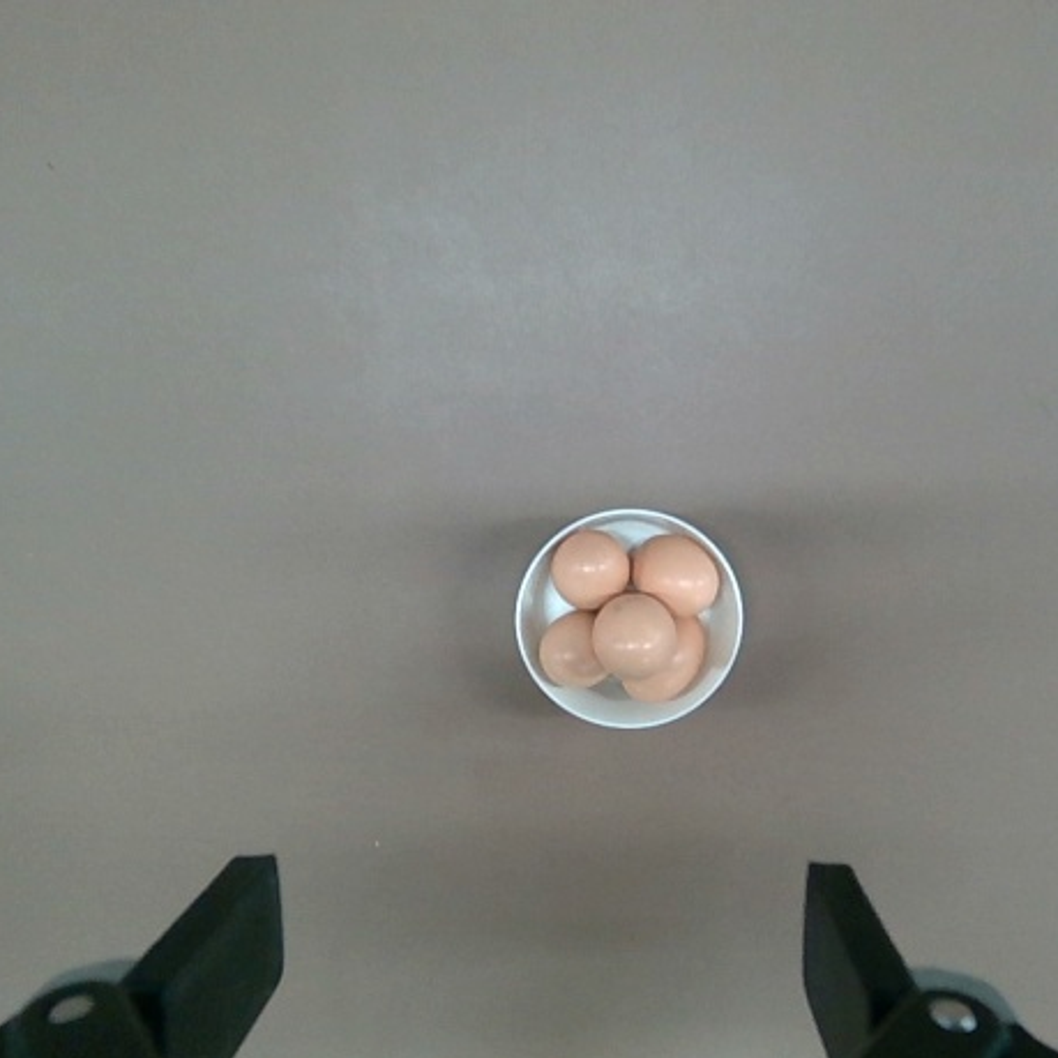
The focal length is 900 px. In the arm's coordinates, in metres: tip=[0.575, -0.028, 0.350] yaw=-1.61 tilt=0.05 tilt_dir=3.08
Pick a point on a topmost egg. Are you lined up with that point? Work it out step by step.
Topmost egg: pixel (591, 563)
Going straight down, the gripper lands at: (583, 578)
Offset right in the picture ≈ 0.005 m
Offset up in the picture ≈ 0.007 m
Picture right, in the arm's axes = (cos(yaw), sin(yaw)) = (cos(-1.61), sin(-1.61)) = (-0.039, -0.999)
Picture up, in the arm's axes = (-sin(yaw), cos(yaw)) = (0.999, -0.039)
Move = offset right × picture right + offset up × picture up = 0.005 × (-0.039, -0.999) + 0.007 × (0.999, -0.039) = (0.007, -0.005) m
Goal = tip + move = (0.575, -0.028) + (0.007, -0.005) = (0.582, -0.033) m
Distance to move = √(0.007² + (-0.005)²) = 0.009 m
Lined up (within 0.02 m)? 0.009 < 0.02, so yes
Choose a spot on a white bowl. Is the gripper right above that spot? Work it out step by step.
White bowl: pixel (600, 704)
Going straight down, the gripper lands at: (583, 578)
Offset right in the picture ≈ 0.008 m
Offset up in the picture ≈ -0.075 m
Picture right, in the arm's axes = (cos(yaw), sin(yaw)) = (cos(-1.61), sin(-1.61)) = (-0.039, -0.999)
Picture up, in the arm's axes = (-sin(yaw), cos(yaw)) = (0.999, -0.039)
Move = offset right × picture right + offset up × picture up = 0.008 × (-0.039, -0.999) + (-0.075) × (0.999, -0.039) = (-0.075, -0.005) m
Goal = tip + move = (0.575, -0.028) + (-0.075, -0.005) = (0.500, -0.033) m
Distance to move = √((-0.075)² + (-0.005)²) = 0.075 m
Lined up (within 0.02 m)? 0.075 ≥ 0.02, so no
